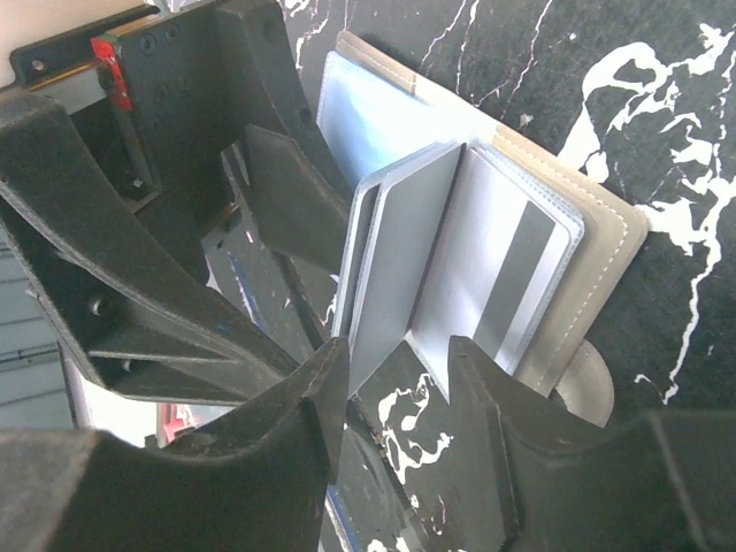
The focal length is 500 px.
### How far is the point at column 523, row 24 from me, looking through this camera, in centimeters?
14.2 centimeters

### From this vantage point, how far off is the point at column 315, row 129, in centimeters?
19.2 centimeters

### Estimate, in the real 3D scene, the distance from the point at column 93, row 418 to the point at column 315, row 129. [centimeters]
232.1 centimeters

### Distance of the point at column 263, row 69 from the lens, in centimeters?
17.2 centimeters

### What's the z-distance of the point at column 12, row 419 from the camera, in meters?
2.060 meters

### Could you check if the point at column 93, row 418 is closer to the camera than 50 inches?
Nope

